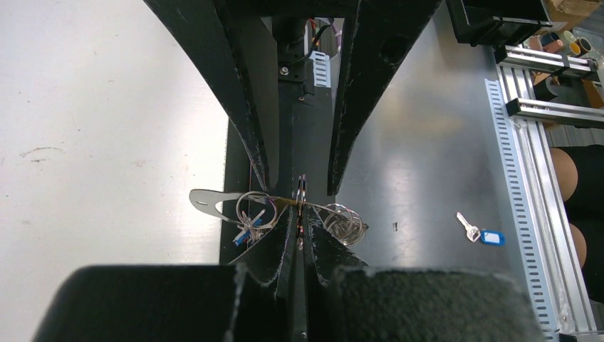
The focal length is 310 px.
### Seen from the camera, which is farther off, the surface at column 45, row 237 or the blue tag at column 492, row 238? Return JSON.
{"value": "blue tag at column 492, row 238"}

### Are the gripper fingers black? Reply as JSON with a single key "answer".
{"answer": "yes"}

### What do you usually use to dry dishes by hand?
A tea towel

### Give me the depth of the surface at column 163, row 106. Report lengths in inches. A rough figure will do. Return JSON.
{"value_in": 18}

### The point at column 427, row 171 is how far from the camera? Report lengths in inches. A rough figure will do. Return JSON.
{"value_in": 21}

### Now find how far the blue tag at column 492, row 238 is from the point at column 427, row 171. Report lengths in inches. A rough figure will do. Return JSON.
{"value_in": 6}

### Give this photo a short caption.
Gripper above a workbench with small items

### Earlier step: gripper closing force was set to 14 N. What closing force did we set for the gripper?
14 N

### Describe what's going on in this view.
Two dark gripper fingers point down over a work surface, with a tangle of thin loops and a flat silvery piece near their tips. A small key with a blue tag lies on the grey surface to the right. Metal rails run along the right side, where someone's bare knees are partly visible.

